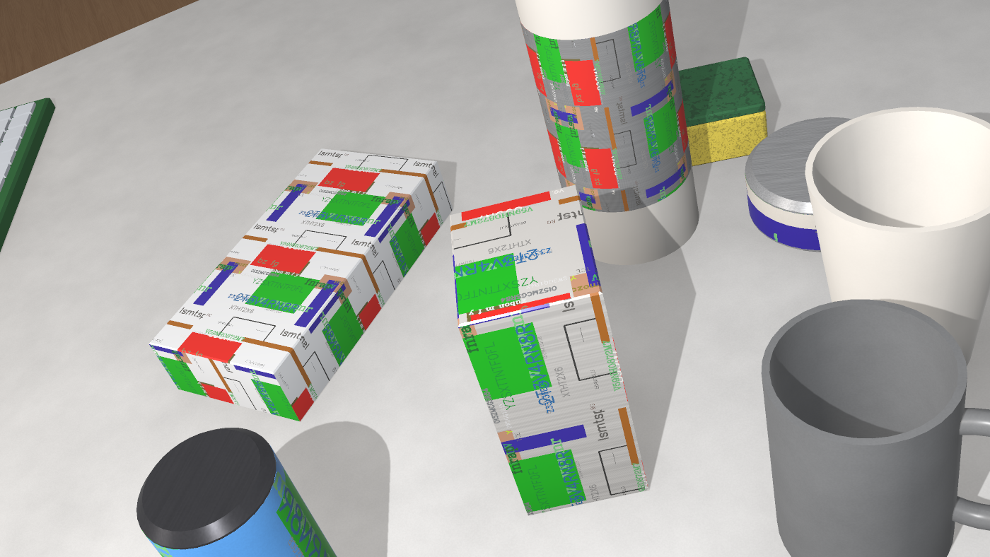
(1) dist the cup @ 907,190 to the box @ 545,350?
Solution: about 20.1 cm
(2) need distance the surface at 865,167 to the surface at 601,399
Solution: about 16.9 cm
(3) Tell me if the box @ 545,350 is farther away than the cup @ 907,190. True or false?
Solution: false
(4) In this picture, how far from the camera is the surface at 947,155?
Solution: about 47.9 cm
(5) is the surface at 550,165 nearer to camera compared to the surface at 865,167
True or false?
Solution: false
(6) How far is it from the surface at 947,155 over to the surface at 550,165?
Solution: about 27.8 cm
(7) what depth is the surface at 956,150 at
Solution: about 47.5 cm
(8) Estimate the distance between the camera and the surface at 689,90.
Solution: about 66.0 cm
